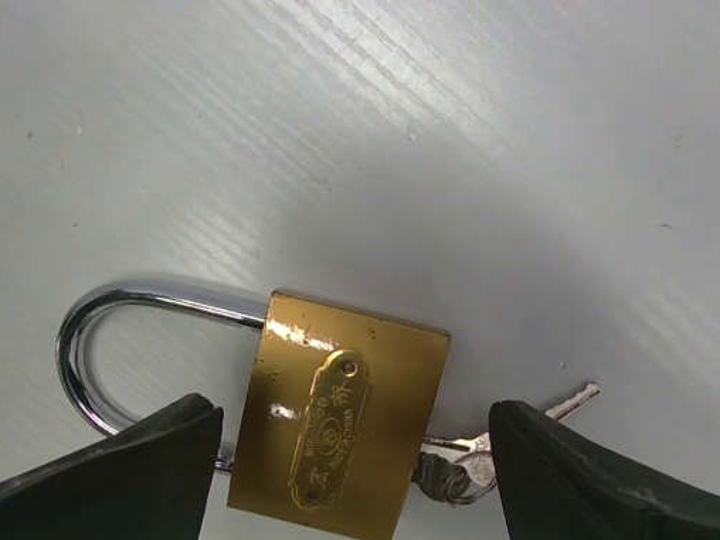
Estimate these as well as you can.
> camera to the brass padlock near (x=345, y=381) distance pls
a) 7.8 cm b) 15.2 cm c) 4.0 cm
b
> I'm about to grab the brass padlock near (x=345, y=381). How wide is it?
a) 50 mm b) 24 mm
a
